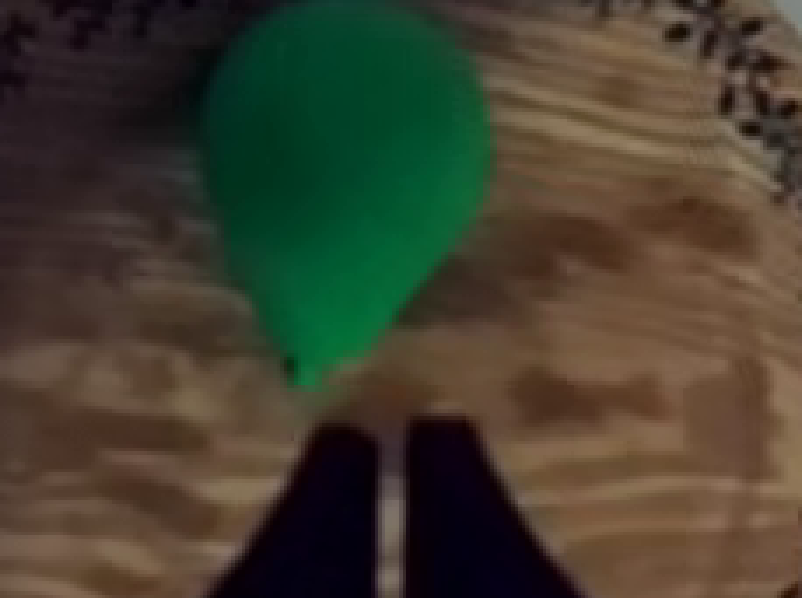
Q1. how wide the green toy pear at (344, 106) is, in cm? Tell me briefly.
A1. The real-world width of the green toy pear at (344, 106) is close to 5.9 centimeters.

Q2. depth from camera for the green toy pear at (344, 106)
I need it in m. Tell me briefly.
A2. The camera is separated from the green toy pear at (344, 106) by 0.264 meters.

